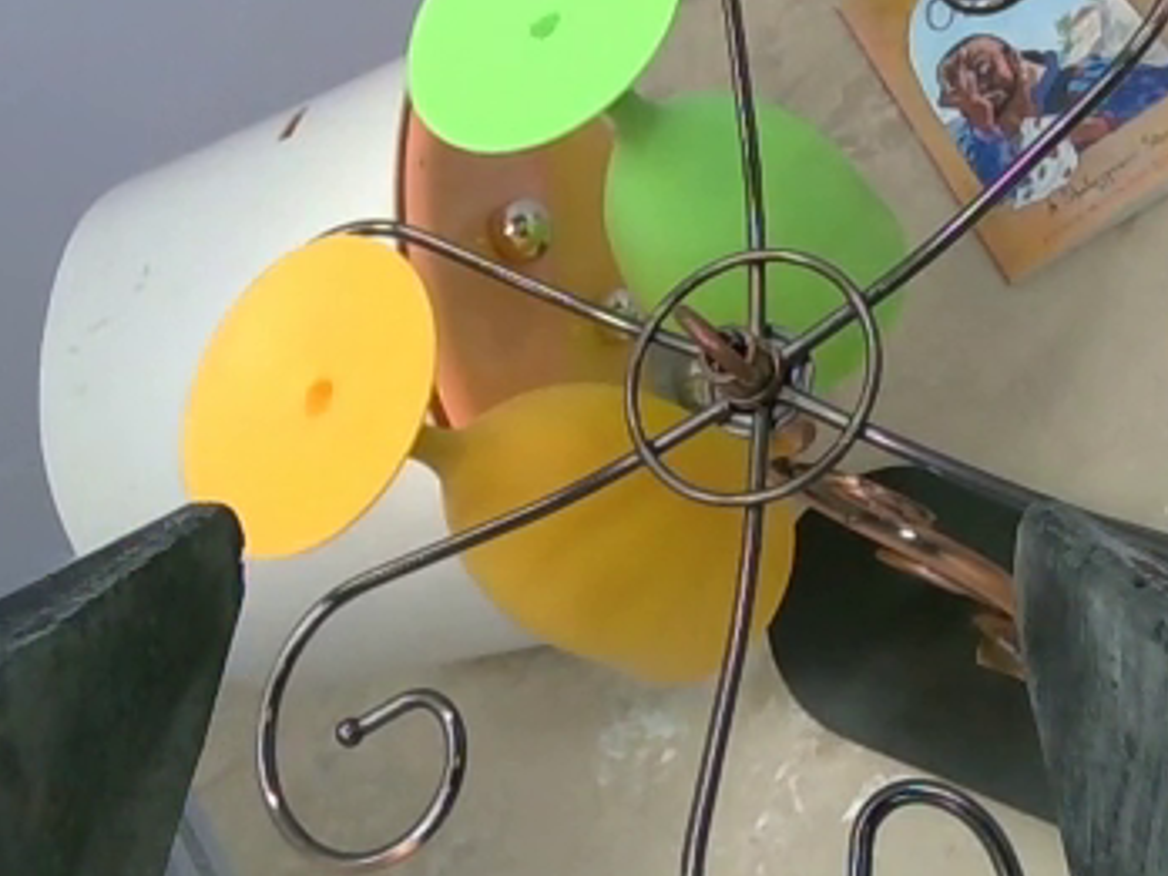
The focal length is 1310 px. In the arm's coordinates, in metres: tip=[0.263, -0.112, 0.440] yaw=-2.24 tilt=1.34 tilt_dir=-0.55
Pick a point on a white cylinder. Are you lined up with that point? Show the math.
White cylinder: at (169, 246)
Spot straight below the gripper: (1147, 858)
Gap right in the picture ≈ -0.276 m
Gap up in the picture ≈ 0.194 m
Picture right, in the arm's axes = (cos(yaw), sin(yaw)) = (cos(-2.24), sin(-2.24)) = (-0.620, -0.784)
Picture up, in the arm's axes = (-sin(yaw), cos(yaw)) = (0.784, -0.620)
Move = gap right × picture right + gap up × picture up = -0.276 × (-0.620, -0.784) + 0.194 × (0.784, -0.620) = (0.323, 0.096) m
Goal = tip + move = (0.263, -0.112) + (0.323, 0.096) = (0.586, -0.016) m
Length of the move = √(0.323² + 0.096²) = 0.337 m
Lined up (within 0.02 m)? 0.337 ≥ 0.02, so no
